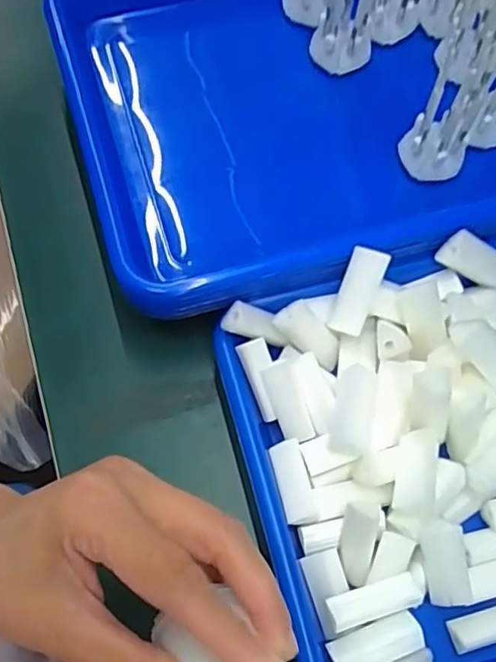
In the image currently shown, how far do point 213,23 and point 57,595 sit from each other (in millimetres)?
421

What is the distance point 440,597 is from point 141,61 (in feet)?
1.319

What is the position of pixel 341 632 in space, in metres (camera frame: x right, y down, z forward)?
(0.048, 0.154, 0.279)

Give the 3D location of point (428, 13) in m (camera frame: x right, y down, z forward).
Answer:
(0.117, -0.195, 0.466)

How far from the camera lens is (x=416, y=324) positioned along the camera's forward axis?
0.356 metres

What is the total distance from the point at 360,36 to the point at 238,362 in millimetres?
229

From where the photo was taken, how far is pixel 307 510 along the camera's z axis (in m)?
0.310

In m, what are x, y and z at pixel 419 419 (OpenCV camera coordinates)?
(0.089, 0.050, 0.313)

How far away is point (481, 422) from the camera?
0.334 metres

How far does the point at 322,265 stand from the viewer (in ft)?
1.174

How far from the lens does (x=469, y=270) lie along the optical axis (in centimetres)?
37.4

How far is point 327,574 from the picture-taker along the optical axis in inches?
11.68

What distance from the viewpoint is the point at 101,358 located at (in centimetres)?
38.7

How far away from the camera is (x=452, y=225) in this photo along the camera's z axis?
0.367 meters

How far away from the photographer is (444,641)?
0.293 metres
